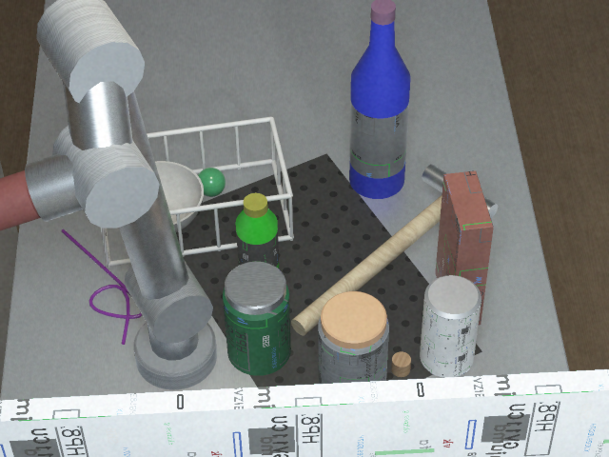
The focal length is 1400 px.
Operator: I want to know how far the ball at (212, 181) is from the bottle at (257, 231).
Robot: 0.17 m
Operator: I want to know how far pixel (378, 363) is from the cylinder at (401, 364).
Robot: 0.08 m
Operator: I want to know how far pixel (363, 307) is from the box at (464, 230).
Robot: 0.15 m
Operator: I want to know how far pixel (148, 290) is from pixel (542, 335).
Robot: 0.50 m
